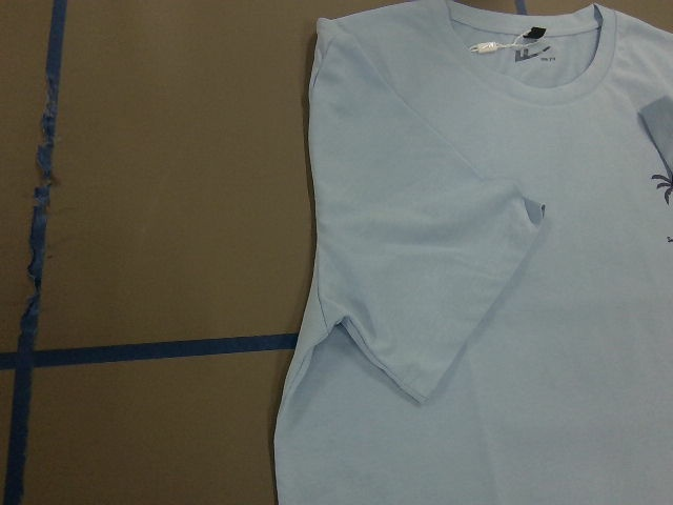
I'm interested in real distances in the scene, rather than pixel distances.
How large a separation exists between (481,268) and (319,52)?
21.6 centimetres

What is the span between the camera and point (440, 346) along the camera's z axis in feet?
1.11

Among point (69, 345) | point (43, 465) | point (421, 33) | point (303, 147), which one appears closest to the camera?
point (43, 465)

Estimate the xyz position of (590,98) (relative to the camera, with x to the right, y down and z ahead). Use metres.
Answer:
(0.228, -0.141, 0.440)

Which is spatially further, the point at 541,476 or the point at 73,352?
the point at 541,476

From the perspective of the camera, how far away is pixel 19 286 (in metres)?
0.30

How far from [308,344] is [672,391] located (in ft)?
0.90

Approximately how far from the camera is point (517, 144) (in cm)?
40.9

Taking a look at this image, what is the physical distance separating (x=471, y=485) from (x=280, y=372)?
143mm

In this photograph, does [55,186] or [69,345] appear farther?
[55,186]

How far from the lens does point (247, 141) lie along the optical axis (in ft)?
1.20

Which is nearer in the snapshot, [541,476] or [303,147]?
[541,476]

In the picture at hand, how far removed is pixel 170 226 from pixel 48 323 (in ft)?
0.31

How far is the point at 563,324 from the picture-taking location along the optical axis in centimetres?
36.2

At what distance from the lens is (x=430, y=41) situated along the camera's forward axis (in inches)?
16.87

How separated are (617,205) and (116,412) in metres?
0.41

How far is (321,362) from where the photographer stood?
1.059ft

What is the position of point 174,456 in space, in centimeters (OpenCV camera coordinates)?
(-9.7, 11.9, 29.0)

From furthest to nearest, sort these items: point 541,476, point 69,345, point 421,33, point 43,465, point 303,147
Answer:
point 421,33 > point 303,147 > point 541,476 > point 69,345 > point 43,465

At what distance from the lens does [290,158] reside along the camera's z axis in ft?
1.21

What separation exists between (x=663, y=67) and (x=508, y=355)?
340mm

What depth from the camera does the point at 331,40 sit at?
40.8cm

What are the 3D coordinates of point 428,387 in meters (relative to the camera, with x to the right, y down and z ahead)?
(0.062, 0.089, 0.329)
